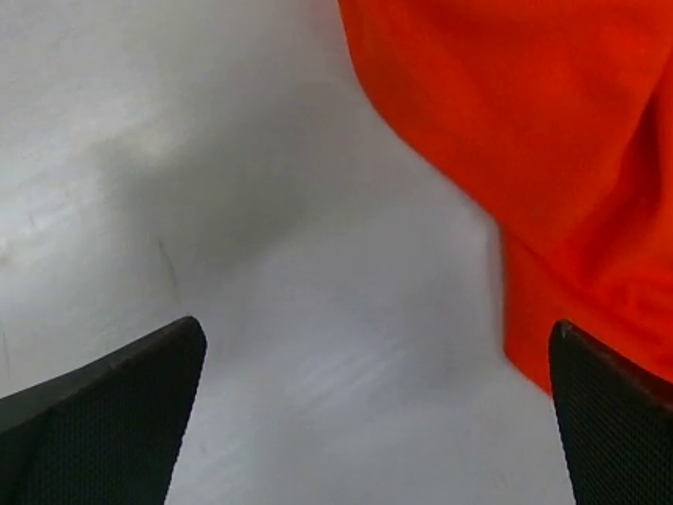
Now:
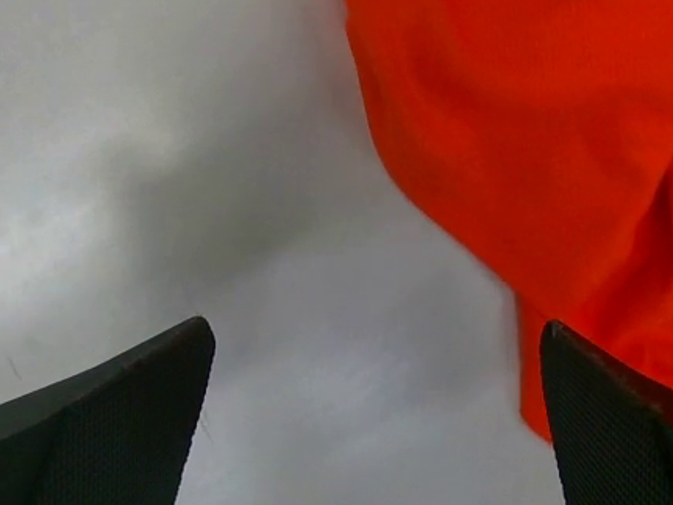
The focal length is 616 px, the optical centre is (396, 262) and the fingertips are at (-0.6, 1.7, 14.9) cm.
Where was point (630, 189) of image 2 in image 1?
[616, 113]
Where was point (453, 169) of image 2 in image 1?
[439, 97]
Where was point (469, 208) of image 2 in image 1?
[454, 138]
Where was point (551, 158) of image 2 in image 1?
[537, 84]
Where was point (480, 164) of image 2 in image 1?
[465, 92]
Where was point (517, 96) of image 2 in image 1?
[502, 18]
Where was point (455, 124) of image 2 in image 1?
[440, 49]
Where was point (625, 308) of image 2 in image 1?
[610, 241]
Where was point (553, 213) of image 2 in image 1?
[539, 141]
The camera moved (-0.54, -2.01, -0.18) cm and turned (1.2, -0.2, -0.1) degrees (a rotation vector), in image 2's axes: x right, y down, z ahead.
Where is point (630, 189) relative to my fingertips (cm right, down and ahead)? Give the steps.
Same point in image 1: (616, 113)
Lens distortion: small
Corrected for the turn = (616, 113) rotated by (-1.2, 0.2, 0.1) degrees = (618, 127)
Shift in y = 127 - 189 = -62 px
Pixels from centre = 127 - 262 = -135 px
Depth = (focal length * move down - pixels from centre * move ahead) / shift = (616 * (-2.01) - (-135) * (-0.18)) / (-62) = (-1238.16 - 24.3) / (-62) = -1262.46 / (-62) = 20.4 cm
Right of the camera = (x - centre x) * depth / focal length = (630 - 396) * 20.4 / 616 = 7.7 cm
Down from the camera = (y - centre y) * depth / focal length = (189 - 262) * 20.4 / 616 = -2.4 cm
Offset = (right, down, depth) - fingertips = (7.7, -2.4, 20.4) - (-0.6, 1.7, 14.9) = (8.3, -4.1, 5.5) cm
Is that point where the fingertips would close? no
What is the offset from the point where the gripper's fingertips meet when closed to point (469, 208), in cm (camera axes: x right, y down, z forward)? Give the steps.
Same point in image 1: (454, 138)
Lens distortion: small
Corrected for the turn = (454, 138) rotated by (-1.2, 0.2, 0.1) degrees = (456, 151)
Shift in y = 151 - 208 = -57 px
Pixels from centre = 151 - 262 = -111 px
Depth = (focal length * move down - pixels from centre * move ahead) / shift = (616 * (-2.01) - (-111) * (-0.18)) / (-57) = (-1238.16 - 19.98) / (-57) = -1258.14 / (-57) = 22.1 cm
Right of the camera = (x - centre x) * depth / focal length = (469 - 396) * 22.1 / 616 = 2.6 cm
Down from the camera = (y - centre y) * depth / focal length = (208 - 262) * 22.1 / 616 = -1.9 cm
Offset = (right, down, depth) - fingertips = (2.6, -1.9, 22.1) - (-0.6, 1.7, 14.9) = (3.2, -3.6, 7.2) cm
Is that point where the fingertips would close? no
